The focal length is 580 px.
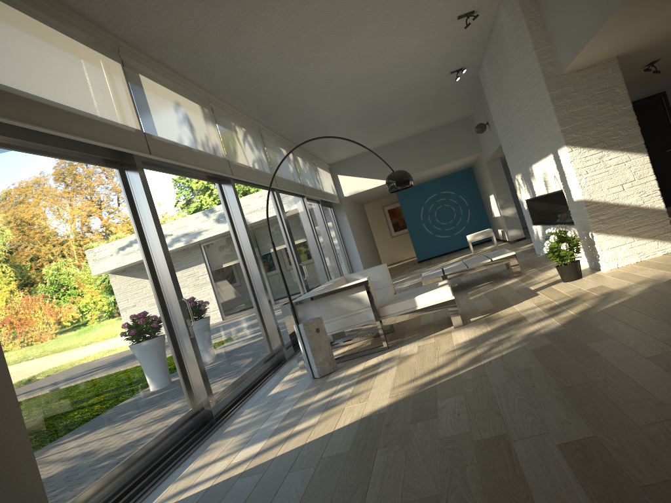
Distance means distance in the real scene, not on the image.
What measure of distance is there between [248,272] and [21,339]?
342 cm

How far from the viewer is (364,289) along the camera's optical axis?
5255mm

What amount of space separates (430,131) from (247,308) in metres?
8.74

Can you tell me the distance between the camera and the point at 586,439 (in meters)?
2.16

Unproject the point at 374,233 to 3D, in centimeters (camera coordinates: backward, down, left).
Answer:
(-2103, -38, -141)

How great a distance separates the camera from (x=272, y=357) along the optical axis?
613 cm

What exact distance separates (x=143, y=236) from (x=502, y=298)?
11.8 ft

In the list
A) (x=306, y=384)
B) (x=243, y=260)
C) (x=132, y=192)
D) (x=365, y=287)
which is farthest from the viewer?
(x=243, y=260)

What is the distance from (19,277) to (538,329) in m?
3.32

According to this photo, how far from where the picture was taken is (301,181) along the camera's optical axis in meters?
10.0

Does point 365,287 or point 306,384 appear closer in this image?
point 306,384

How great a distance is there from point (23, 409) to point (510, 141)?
289 inches

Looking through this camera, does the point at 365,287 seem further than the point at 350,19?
No

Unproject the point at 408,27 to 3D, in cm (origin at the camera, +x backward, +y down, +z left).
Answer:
(-629, -234, -79)

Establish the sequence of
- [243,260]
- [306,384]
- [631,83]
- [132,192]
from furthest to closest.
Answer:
[631,83] → [243,260] → [306,384] → [132,192]

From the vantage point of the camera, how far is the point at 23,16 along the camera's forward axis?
337 cm

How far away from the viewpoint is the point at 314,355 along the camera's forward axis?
4.83 m

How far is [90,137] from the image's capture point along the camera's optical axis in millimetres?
3684

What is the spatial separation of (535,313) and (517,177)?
457 centimetres

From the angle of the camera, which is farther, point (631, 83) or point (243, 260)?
point (631, 83)

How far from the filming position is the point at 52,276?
10.8ft

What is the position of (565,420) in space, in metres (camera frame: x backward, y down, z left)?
(-2.39, 0.73, -0.95)

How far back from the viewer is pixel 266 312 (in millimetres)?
6253
